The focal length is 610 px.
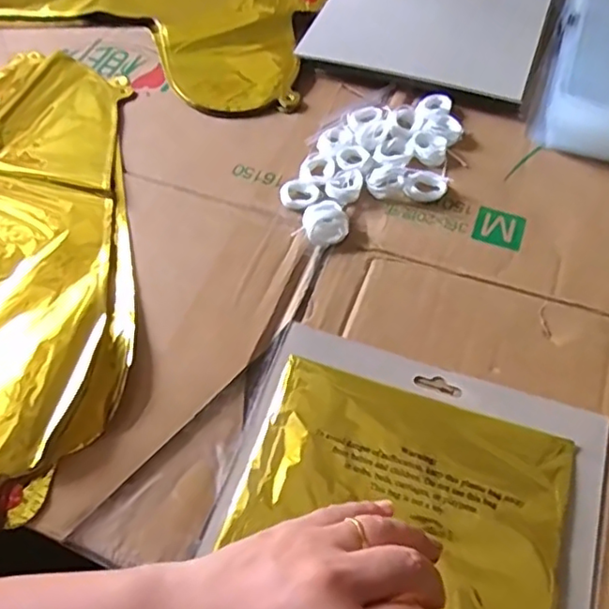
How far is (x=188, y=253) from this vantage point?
42.8 centimetres

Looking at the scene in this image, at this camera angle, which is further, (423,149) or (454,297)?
(423,149)

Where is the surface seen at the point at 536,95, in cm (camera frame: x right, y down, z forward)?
(19.0, -17.2, 50.7)

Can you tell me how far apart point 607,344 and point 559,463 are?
89 millimetres

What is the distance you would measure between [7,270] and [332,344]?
23.5cm

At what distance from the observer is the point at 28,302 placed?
405mm

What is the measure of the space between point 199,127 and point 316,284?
0.191 metres

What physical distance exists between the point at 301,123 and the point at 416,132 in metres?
0.095

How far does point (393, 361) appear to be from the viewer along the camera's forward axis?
0.384m

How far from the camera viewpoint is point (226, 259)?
42.6cm

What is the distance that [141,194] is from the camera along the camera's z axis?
46.3cm

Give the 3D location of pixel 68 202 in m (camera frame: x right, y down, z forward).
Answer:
(-0.175, -0.076, 0.452)

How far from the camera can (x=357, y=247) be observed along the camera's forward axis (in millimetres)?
431

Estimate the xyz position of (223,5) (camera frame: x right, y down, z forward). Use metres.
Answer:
(-0.081, -0.302, 0.613)

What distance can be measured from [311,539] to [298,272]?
0.198 meters

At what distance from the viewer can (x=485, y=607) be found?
0.305 meters

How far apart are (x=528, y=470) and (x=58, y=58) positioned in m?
0.522

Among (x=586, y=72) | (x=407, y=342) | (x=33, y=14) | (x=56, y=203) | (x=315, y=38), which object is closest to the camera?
(x=407, y=342)

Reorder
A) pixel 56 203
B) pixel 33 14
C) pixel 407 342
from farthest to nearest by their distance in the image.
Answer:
1. pixel 33 14
2. pixel 56 203
3. pixel 407 342

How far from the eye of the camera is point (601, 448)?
35.0 cm

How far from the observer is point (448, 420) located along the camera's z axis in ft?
1.176

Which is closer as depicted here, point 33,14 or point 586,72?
point 586,72

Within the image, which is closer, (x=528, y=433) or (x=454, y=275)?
(x=528, y=433)
